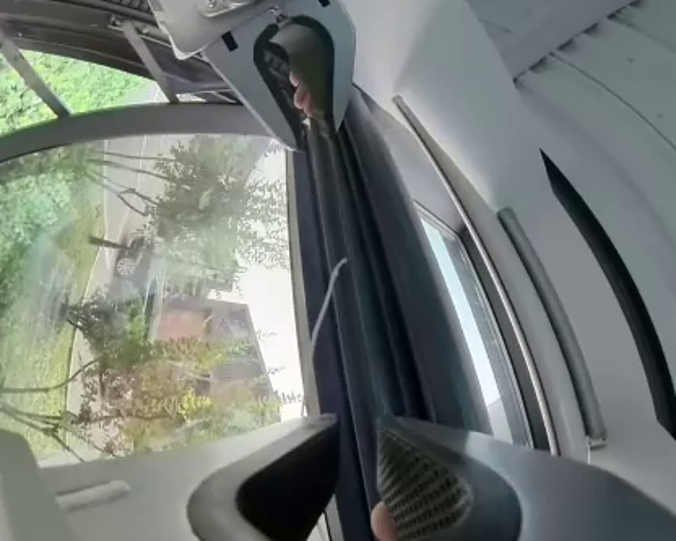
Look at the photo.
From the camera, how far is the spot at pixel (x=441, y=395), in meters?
0.137 meters

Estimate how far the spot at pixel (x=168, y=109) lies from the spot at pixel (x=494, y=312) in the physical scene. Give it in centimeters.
91.9 centimeters

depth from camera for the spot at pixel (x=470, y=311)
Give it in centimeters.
67.8 centimeters

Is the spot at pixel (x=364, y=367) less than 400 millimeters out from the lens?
Yes

